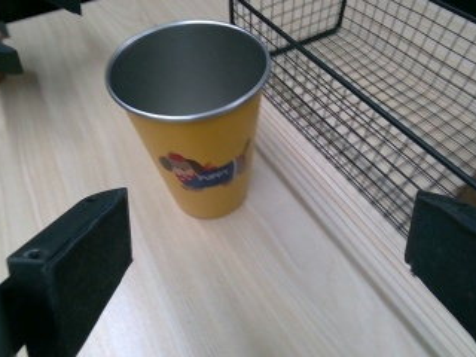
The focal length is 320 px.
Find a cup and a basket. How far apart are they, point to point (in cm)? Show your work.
Cup: at (186, 75), depth ≈ 21.5 cm
Basket: at (403, 85), depth ≈ 32.4 cm
Offset in the image plane ≈ 20.3 cm
Depth offset = 32.4 - 21.5 = 10.9 cm
Distance = √(offset in the image plane² + depth offset²) = √(20.3² + 10.9²) = 23.0 cm
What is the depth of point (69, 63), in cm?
36.7
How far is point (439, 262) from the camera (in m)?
0.08
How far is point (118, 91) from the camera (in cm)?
16.7
